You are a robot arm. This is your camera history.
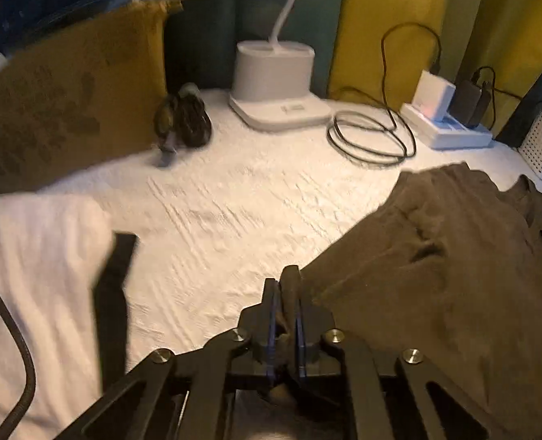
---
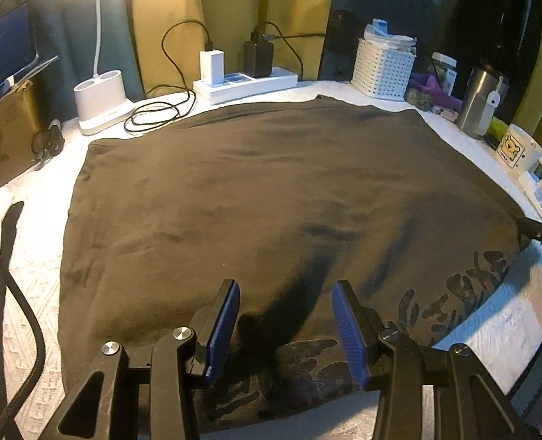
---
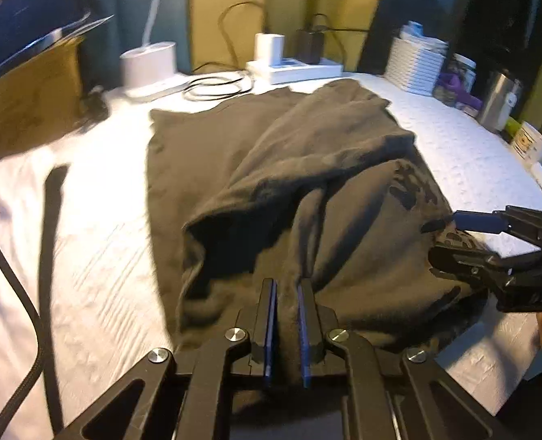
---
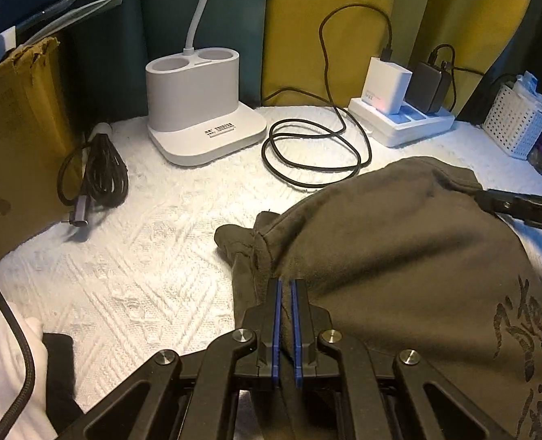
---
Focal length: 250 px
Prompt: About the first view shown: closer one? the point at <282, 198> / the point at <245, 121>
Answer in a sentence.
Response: It looks like the point at <282, 198> is nearer.

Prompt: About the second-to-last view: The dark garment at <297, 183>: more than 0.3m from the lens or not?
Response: No.

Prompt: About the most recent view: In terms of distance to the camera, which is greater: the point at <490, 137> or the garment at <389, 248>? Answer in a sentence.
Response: The point at <490, 137> is the farther one.

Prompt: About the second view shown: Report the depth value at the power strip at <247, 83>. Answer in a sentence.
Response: The power strip at <247, 83> sits about 0.376m away.

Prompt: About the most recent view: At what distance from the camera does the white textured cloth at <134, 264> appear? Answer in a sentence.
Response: It's about 0.135m away.

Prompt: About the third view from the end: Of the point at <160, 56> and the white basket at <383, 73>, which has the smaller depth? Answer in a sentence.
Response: The point at <160, 56> is closer to the camera.

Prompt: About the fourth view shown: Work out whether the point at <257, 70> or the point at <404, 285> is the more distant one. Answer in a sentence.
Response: It's the point at <257, 70>.

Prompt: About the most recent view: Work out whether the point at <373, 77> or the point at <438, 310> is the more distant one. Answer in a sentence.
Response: The point at <373, 77> is the more distant one.

